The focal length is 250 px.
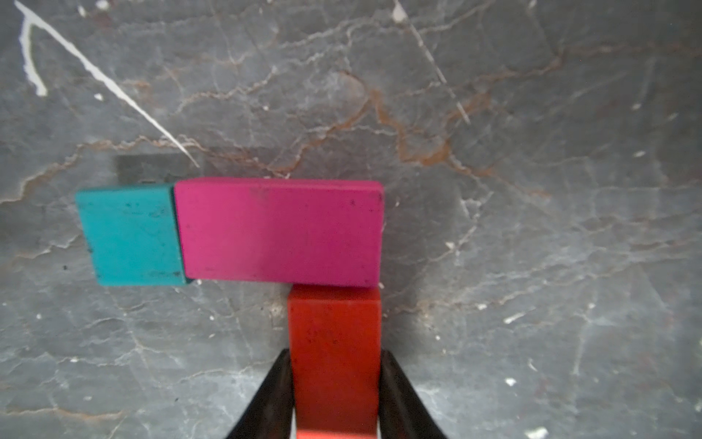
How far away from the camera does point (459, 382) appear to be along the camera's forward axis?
97 mm

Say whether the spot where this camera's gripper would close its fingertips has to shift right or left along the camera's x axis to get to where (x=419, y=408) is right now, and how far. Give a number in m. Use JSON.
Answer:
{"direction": "right", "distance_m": 0.020}

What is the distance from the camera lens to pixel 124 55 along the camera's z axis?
0.078 meters

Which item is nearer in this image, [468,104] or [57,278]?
[468,104]

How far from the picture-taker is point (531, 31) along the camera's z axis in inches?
2.75

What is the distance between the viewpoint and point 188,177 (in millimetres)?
85

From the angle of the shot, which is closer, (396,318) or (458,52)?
(458,52)

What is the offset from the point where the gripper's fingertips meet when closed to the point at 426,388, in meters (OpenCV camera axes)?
(0.034, 0.012, 0.003)

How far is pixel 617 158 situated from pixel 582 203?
0.60 inches

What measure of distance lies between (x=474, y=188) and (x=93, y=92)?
12.8cm

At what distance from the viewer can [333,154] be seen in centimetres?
8.1

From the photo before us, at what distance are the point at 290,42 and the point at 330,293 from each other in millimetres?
72

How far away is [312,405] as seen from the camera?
0.083 metres

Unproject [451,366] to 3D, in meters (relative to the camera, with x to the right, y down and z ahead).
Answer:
(0.043, 0.053, 0.096)

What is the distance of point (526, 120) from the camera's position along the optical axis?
0.075 m

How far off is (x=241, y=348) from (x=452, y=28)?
0.126 metres

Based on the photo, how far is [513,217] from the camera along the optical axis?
8.2 cm

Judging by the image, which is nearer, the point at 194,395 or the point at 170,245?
the point at 170,245

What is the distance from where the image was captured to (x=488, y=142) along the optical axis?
0.077 metres

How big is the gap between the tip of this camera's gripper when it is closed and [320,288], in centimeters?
3.5

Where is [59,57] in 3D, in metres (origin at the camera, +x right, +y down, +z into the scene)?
(-0.090, -0.049, 0.079)

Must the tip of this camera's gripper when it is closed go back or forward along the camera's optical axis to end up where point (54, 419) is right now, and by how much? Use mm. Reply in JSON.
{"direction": "forward", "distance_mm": 19}

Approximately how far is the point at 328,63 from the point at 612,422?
0.164 meters

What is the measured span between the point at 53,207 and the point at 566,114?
0.581ft

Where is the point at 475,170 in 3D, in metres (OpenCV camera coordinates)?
(0.043, -0.015, 0.079)
